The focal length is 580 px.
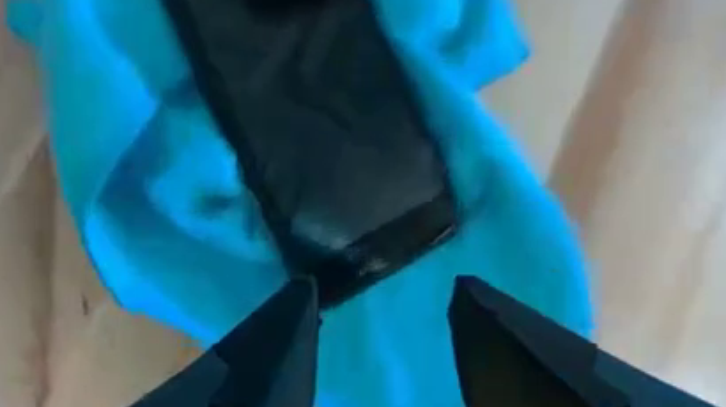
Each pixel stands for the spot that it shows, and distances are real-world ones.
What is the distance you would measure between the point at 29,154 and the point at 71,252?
1.52 inches

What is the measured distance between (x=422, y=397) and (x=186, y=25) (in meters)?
0.16

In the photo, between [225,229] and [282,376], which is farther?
[225,229]

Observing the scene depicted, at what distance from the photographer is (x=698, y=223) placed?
274mm

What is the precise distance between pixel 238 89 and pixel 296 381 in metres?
0.13

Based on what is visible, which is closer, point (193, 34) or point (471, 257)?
point (193, 34)

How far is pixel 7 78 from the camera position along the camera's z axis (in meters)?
0.20

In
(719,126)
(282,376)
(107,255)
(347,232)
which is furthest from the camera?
(719,126)

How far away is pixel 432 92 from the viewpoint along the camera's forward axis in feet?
0.73

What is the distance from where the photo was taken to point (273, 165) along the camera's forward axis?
7.68 inches

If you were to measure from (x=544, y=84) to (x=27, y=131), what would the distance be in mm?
212

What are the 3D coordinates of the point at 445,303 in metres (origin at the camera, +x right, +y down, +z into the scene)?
(0.032, 0.039, 0.226)

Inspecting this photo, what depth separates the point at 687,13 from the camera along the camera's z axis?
28.1 cm

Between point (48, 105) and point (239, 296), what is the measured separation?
0.08m

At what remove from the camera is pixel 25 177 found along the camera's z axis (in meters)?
0.20

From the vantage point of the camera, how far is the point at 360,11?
212 mm

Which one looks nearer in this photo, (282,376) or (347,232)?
(282,376)

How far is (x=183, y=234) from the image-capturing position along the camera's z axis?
0.611 ft

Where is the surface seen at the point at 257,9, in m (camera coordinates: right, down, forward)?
(-0.036, -0.067, 0.196)

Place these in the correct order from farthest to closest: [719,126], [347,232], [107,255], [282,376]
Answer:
[719,126] > [347,232] > [107,255] > [282,376]

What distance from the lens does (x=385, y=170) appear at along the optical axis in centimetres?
21.0

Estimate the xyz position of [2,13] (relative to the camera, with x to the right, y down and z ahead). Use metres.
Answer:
(-0.132, -0.070, 0.204)
